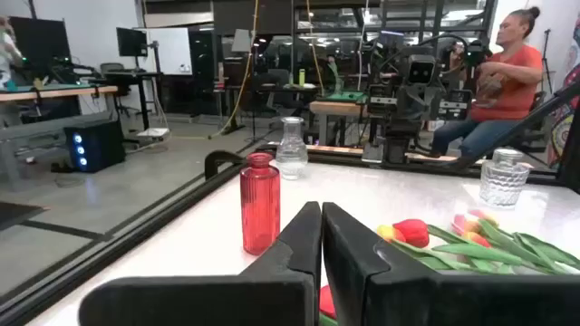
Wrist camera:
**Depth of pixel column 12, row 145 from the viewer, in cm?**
262.0cm

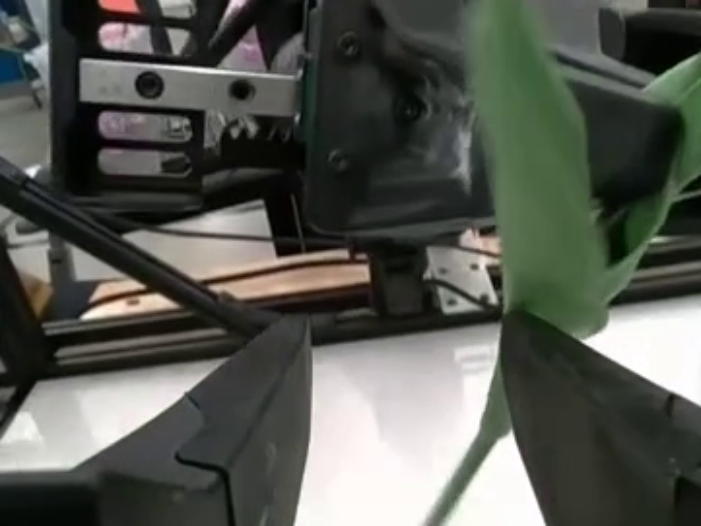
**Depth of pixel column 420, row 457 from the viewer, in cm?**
47.9cm

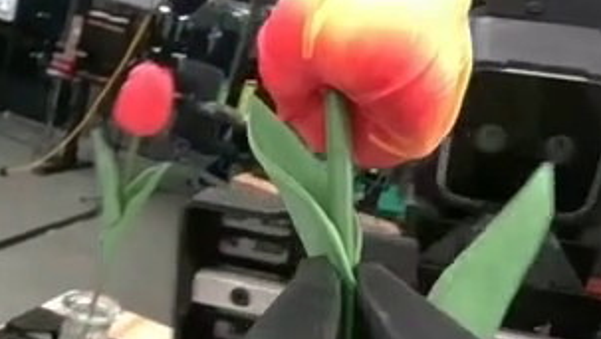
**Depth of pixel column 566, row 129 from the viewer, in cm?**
18.3cm

